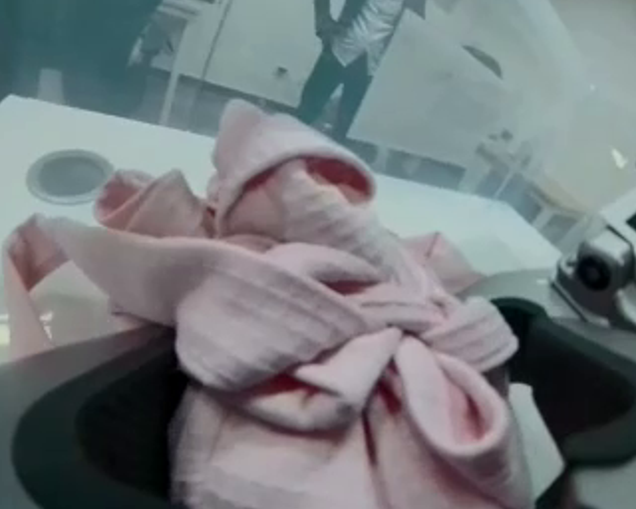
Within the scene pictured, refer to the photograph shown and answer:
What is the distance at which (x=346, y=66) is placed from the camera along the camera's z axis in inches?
14.82

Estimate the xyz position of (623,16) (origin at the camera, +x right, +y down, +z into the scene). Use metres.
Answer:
(2.426, -1.762, 1.121)

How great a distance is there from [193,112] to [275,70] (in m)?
0.124

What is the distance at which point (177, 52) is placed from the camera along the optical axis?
306 mm

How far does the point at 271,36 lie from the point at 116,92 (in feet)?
0.694

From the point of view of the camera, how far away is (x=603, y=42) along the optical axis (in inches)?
52.63

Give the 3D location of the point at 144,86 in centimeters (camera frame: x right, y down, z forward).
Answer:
(-22.8, -19.6, 31.9)

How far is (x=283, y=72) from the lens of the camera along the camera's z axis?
14.22 inches

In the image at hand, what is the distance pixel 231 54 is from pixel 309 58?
0.349 ft

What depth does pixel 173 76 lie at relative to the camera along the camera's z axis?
0.324 metres

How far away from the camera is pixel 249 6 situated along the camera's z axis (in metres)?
0.290

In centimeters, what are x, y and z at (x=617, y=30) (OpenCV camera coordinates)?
(237.7, -165.5, 120.7)

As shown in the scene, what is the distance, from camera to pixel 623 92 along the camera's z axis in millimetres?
1330

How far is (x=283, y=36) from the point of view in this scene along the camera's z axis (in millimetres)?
326

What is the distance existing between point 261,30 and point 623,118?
2.052m

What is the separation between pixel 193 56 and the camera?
315 mm
